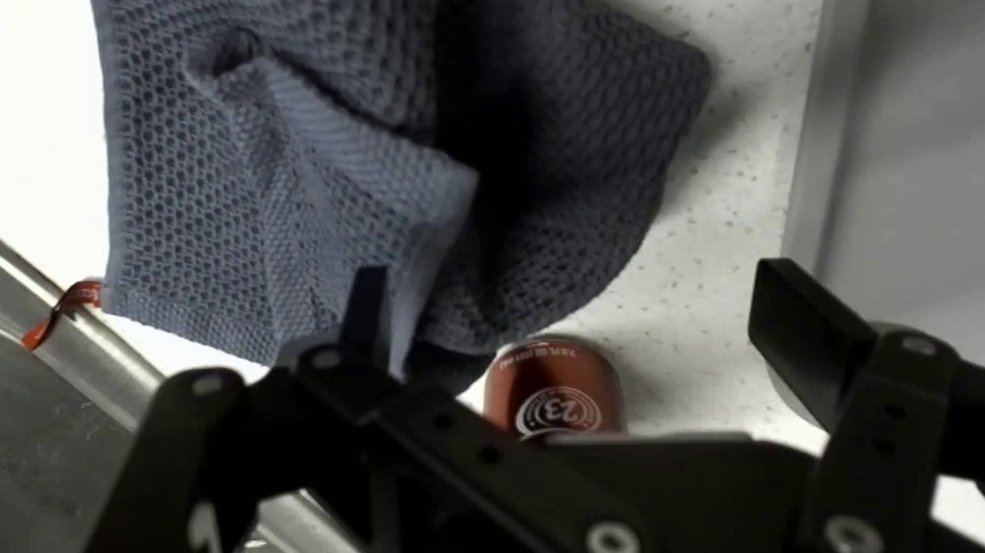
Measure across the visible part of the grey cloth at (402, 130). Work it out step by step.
Actual span ≈ 18.5 cm
Edge pixels: (106, 130), (685, 130)
Apparent span = 685 − 106 = 579 px
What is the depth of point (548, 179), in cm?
20.2
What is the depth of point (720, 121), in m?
0.221
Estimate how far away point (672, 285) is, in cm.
25.7
